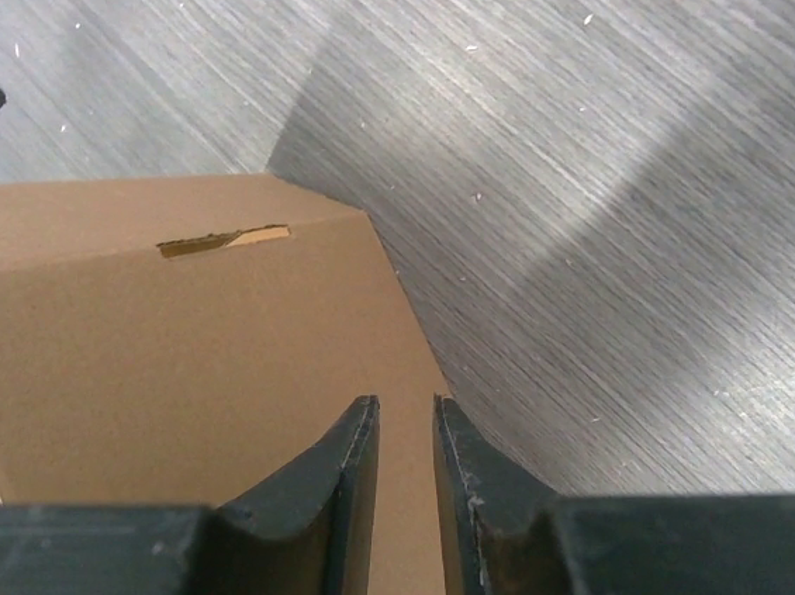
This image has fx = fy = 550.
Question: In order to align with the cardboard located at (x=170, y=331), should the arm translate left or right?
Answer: left

